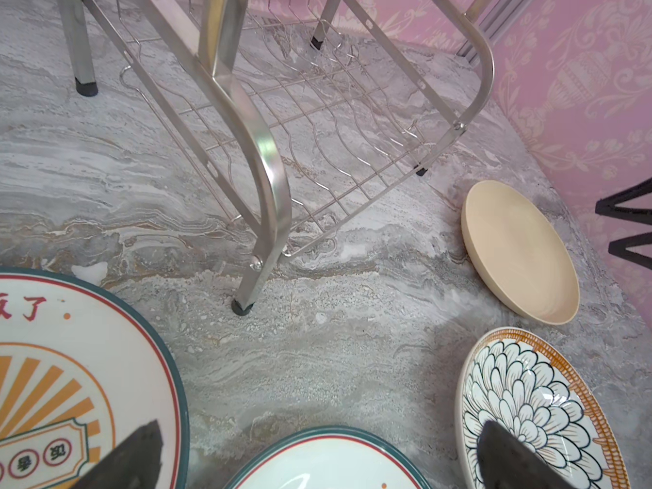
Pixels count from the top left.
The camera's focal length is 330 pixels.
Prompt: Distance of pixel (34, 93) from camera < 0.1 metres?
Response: Nope.

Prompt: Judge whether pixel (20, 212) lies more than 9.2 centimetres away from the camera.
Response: Yep.

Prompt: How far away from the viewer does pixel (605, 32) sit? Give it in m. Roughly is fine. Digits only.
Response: 0.59

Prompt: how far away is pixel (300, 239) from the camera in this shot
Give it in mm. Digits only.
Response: 320

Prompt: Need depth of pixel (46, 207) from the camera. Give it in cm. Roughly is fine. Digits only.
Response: 23

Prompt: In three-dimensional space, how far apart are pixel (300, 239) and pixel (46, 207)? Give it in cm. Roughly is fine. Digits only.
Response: 20

